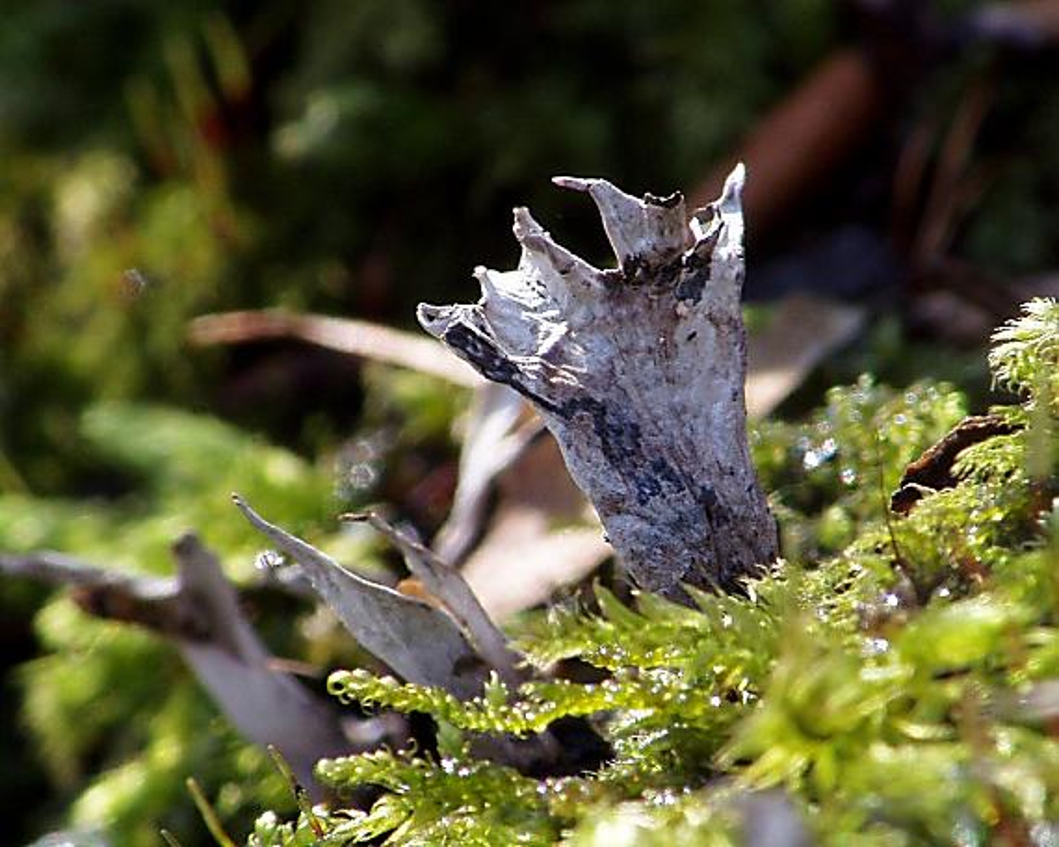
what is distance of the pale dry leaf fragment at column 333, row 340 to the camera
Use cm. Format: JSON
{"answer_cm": 14.6}
